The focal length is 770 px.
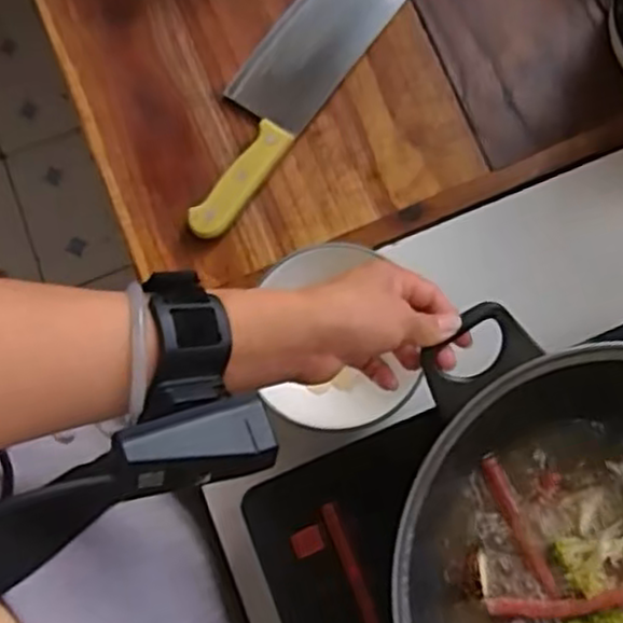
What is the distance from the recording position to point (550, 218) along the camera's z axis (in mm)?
811

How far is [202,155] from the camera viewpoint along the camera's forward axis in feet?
2.160

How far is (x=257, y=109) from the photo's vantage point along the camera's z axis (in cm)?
65.7

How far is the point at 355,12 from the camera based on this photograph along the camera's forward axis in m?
0.676

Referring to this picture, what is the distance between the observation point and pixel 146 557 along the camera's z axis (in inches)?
18.06

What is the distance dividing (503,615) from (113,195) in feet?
1.441

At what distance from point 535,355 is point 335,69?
33.9 centimetres

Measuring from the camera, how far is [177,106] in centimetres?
66.9

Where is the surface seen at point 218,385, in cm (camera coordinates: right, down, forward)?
(-4.4, 3.5, 37.7)

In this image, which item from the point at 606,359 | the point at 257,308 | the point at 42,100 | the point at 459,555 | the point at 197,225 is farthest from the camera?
the point at 42,100

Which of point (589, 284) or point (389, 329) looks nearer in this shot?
point (389, 329)

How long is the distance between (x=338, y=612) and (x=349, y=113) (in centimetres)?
39.4

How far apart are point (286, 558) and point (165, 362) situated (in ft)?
0.763

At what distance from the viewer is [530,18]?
65.9 cm

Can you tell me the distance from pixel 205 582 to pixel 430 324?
0.252m

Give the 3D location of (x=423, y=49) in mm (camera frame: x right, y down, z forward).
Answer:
(99, -233, 661)

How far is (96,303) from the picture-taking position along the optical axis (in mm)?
352

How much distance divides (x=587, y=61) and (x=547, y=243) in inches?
9.08

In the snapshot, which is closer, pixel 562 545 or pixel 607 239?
pixel 562 545

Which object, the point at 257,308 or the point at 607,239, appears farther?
the point at 607,239

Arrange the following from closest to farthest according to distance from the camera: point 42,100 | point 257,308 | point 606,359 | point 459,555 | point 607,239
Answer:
point 257,308 < point 606,359 < point 459,555 < point 607,239 < point 42,100

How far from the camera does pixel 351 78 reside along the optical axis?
662mm

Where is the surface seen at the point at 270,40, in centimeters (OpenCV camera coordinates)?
(-3.7, -24.3, 67.5)
